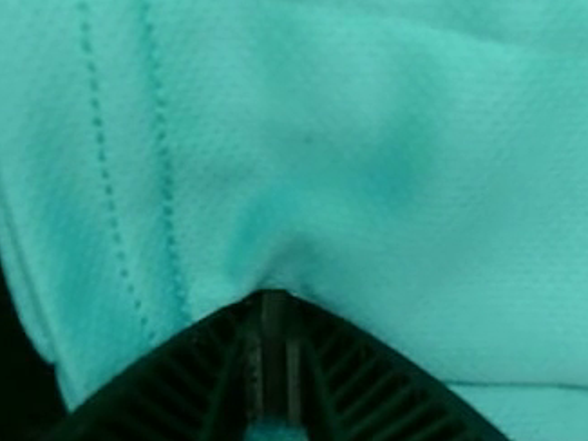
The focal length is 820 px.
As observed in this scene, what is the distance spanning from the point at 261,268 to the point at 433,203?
2.8 cm

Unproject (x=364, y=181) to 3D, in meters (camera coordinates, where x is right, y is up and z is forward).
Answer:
(0.010, 0.006, 0.121)

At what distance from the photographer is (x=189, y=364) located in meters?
0.109

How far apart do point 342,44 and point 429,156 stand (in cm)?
2.1

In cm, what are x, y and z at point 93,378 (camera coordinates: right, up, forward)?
(-3.0, -2.3, 12.6)

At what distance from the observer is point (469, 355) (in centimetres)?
13.0

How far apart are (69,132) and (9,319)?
3.3 cm

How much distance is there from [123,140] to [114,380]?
0.032 meters

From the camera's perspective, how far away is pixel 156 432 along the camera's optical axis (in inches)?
3.81

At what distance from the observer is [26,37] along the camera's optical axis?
0.359 feet

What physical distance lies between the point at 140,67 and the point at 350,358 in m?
0.048

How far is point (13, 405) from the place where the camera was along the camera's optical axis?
0.442 ft

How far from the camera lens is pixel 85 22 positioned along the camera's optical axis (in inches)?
4.27

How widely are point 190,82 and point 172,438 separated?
4.7cm

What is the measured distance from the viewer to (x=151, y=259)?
0.122m

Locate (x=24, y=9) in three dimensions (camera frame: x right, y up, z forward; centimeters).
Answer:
(-3.5, 2.7, 10.8)

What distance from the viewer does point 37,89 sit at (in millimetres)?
112

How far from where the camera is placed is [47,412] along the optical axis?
0.443 ft
